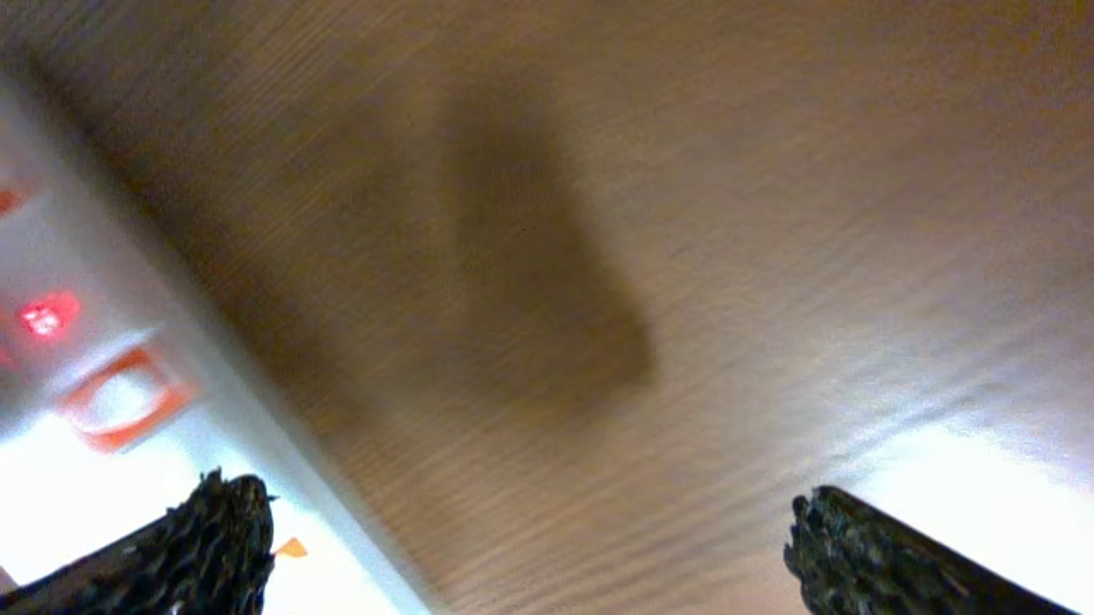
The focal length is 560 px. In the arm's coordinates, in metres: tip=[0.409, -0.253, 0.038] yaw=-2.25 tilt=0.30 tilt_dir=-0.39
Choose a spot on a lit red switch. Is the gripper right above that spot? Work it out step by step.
Lit red switch: pixel (45, 316)
Spot straight below the gripper: (558, 420)
Gap right in the image ~ -0.111 m
Gap up in the image ~ 0.027 m
Image right, in the arm's axes = (cos(yaw), sin(yaw)) = (cos(-2.25), sin(-2.25)) = (-0.628, -0.778)
Image up, in the arm's axes = (-sin(yaw), cos(yaw)) = (0.778, -0.628)
Move = gap right * image right + gap up * image up = -0.111 * (-0.628, -0.778) + 0.027 * (0.778, -0.628) = (0.091, 0.069) m
Target = tip + move = (0.409, -0.253) + (0.091, 0.069) = (0.500, -0.184) m
Length of the move = sqrt(0.091**2 + 0.069**2) = 0.114 m
Lined up (within 0.02 m)? 0.114 >= 0.02, so no
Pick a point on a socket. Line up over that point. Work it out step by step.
Socket: pixel (86, 393)
Spot straight below the gripper: (558, 420)
Gap right in the image ~ -0.103 m
Gap up in the image ~ 0.011 m
Image right, in the arm's axes = (cos(yaw), sin(yaw)) = (cos(-2.25), sin(-2.25)) = (-0.628, -0.778)
Image up, in the arm's axes = (-sin(yaw), cos(yaw)) = (0.778, -0.628)
Move = gap right * image right + gap up * image up = -0.103 * (-0.628, -0.778) + 0.011 * (0.778, -0.628) = (0.073, 0.073) m
Target = tip + move = (0.409, -0.253) + (0.073, 0.073) = (0.482, -0.180) m
Length of the move = sqrt(0.073**2 + 0.073**2) = 0.103 m
Lined up before the move (within 0.02 m)? 0.103 >= 0.02, so no
